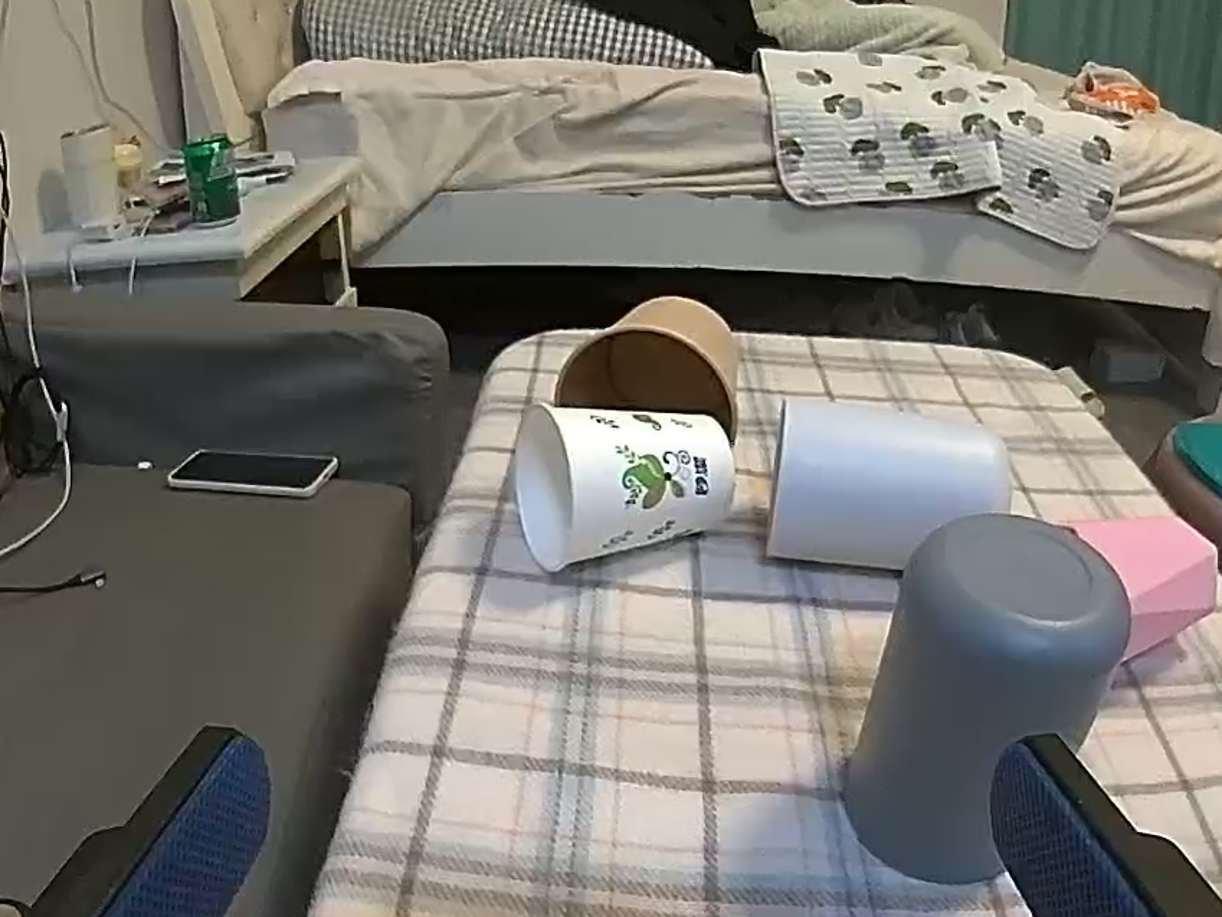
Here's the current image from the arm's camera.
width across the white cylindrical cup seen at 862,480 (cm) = 7
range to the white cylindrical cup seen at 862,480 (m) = 0.36
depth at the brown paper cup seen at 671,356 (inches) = 17
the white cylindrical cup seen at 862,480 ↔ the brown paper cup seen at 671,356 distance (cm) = 12
